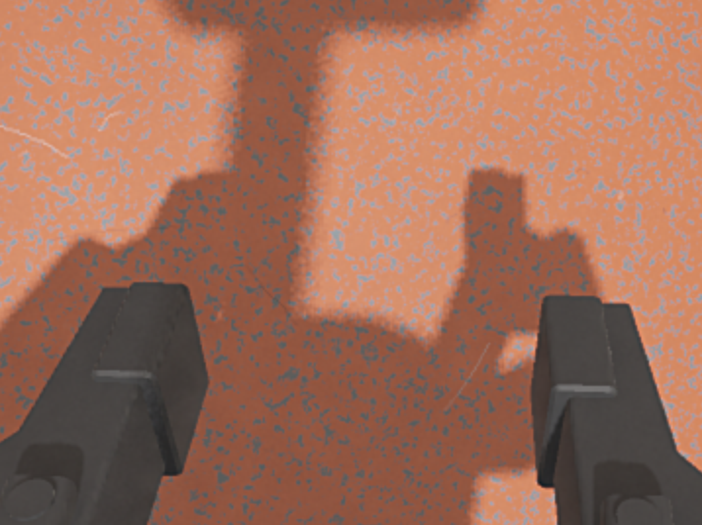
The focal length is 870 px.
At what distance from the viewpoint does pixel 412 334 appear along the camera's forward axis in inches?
7.90

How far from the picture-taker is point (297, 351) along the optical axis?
7.80 inches

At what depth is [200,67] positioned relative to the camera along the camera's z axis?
0.627ft

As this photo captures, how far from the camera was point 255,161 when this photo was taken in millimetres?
194

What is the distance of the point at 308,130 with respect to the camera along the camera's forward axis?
0.19 m

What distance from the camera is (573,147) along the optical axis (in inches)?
7.92
